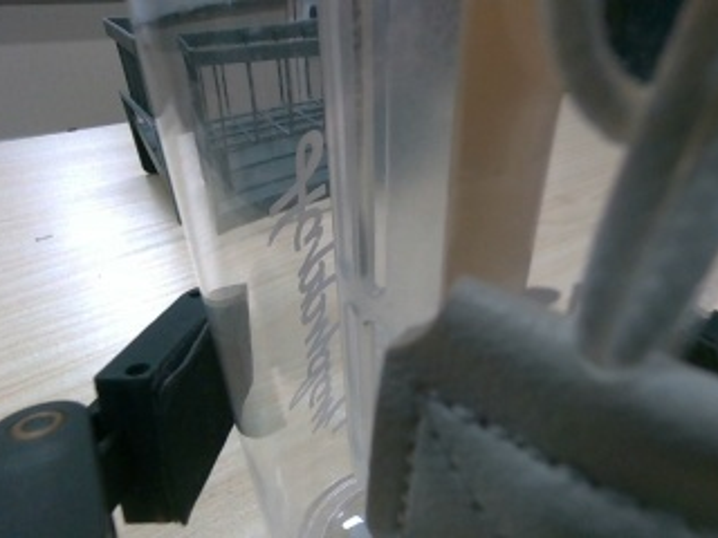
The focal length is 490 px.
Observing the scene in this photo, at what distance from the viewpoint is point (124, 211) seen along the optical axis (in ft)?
1.06

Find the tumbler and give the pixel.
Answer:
(283, 225)

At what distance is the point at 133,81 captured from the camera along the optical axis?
30.3cm

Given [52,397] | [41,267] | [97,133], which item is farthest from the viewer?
[97,133]

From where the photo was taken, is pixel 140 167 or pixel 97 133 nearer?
pixel 140 167

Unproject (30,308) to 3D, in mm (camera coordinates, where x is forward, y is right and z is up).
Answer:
(239, -155, -19)

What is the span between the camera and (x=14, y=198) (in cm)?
33.9

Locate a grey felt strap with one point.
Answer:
(611, 449)

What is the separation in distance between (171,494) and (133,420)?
0.01 meters

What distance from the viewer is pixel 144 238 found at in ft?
0.96

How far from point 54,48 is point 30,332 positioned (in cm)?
146.3

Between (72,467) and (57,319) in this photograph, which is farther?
(57,319)

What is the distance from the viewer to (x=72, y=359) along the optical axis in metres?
0.21

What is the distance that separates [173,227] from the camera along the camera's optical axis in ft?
0.99

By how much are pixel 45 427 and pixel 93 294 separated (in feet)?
0.67

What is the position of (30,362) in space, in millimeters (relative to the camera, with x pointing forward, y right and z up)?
(209, -136, -39)

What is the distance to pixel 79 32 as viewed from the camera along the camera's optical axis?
136.8 centimetres

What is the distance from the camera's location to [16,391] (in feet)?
0.64

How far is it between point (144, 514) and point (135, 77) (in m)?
0.29
